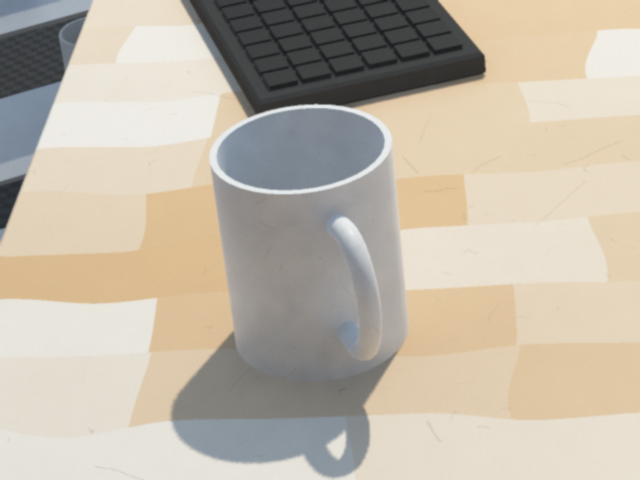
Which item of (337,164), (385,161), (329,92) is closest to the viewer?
(385,161)

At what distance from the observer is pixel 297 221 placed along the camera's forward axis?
886 mm

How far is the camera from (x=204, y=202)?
1.07 m

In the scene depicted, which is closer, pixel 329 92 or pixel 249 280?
pixel 249 280

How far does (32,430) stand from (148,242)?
6.19 inches

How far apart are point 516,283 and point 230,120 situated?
236 millimetres

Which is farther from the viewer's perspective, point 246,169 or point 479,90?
point 479,90

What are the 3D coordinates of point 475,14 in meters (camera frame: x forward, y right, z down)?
(1.234, 0.091, -0.132)

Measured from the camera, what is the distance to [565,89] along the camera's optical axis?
44.97 inches

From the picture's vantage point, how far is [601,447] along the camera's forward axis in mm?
868

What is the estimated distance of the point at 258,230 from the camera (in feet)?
2.93

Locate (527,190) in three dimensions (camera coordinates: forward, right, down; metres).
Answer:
(1.053, 0.104, -0.025)

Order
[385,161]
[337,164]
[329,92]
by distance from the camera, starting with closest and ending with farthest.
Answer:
1. [385,161]
2. [337,164]
3. [329,92]

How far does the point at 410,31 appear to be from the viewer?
118.4cm

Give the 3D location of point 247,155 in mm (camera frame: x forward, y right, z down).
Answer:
(945, -33, -38)

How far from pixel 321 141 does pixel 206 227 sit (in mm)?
122

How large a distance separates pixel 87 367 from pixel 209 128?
227mm

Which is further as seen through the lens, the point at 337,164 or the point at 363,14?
the point at 363,14

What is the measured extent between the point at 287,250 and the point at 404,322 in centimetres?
8.1

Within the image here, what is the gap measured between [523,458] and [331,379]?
0.341 ft

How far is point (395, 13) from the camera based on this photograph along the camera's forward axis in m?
1.21

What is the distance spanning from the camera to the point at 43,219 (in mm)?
1076

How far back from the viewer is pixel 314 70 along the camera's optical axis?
115.4 cm
